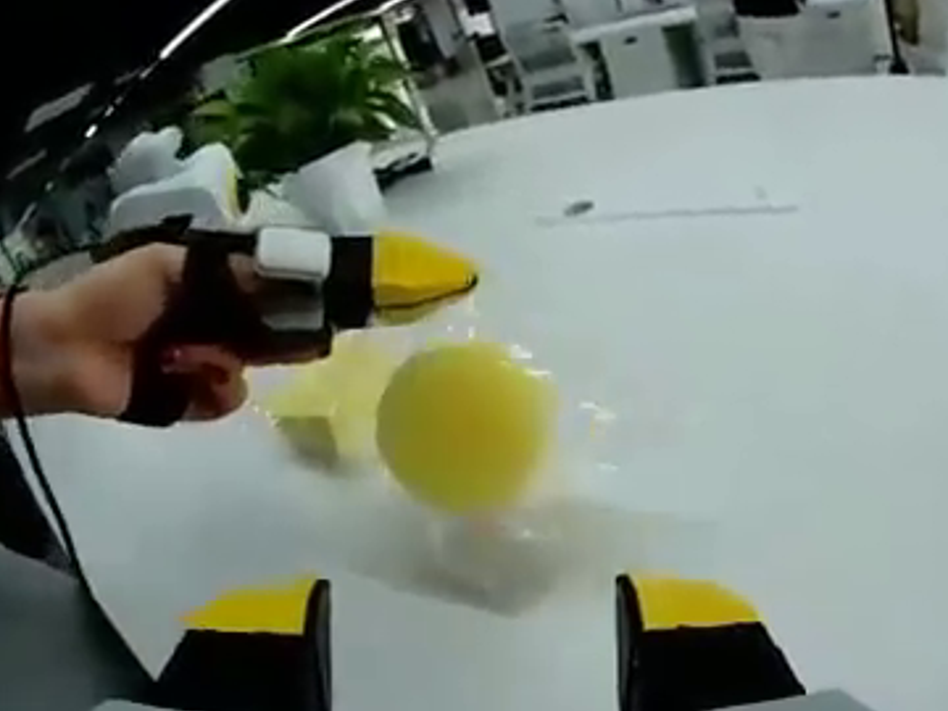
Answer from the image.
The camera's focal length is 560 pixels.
Query: Does the yellow silicone ball measure wider than 40 mm across? Return a boolean.
Result: true
Query: depth from camera for the potted plant
In mm, please. A rough figure will do.
Result: 767 mm
Query: What distance is there between the yellow silicone ball at pixel (464, 420) and the potted plant at pixel (301, 122), in mm? A rough figure will do.
Result: 693 mm
